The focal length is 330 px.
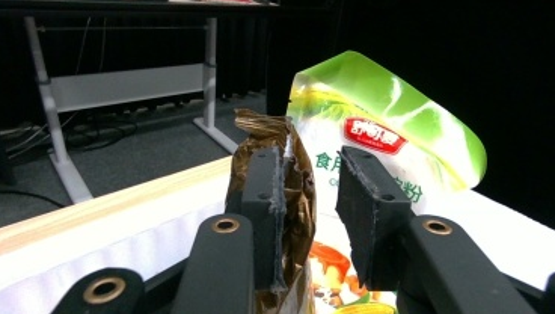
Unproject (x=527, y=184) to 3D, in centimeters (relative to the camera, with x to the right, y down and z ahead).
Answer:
(81.5, 9.1, 104.8)

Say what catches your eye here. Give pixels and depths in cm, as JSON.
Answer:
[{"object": "brown crinkled foil pouch", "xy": [300, 206], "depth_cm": 9.9}]

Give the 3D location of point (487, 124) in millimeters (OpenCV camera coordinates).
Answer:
(721, -111, 1103)

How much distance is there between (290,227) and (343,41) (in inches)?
56.54

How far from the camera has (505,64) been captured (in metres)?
1.025

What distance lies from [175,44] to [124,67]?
0.887ft

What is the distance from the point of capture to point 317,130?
224 mm

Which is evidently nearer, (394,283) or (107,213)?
(394,283)

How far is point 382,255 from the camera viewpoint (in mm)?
80

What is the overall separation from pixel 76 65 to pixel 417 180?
63.57 inches

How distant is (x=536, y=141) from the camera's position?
1.008m

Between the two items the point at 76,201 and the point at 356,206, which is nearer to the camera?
the point at 356,206

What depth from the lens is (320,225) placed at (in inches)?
8.84

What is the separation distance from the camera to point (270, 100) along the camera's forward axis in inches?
61.79

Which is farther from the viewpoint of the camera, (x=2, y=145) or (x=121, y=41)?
(x=121, y=41)

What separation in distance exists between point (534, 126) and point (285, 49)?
0.952 meters

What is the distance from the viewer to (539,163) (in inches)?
39.90

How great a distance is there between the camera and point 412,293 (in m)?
0.072
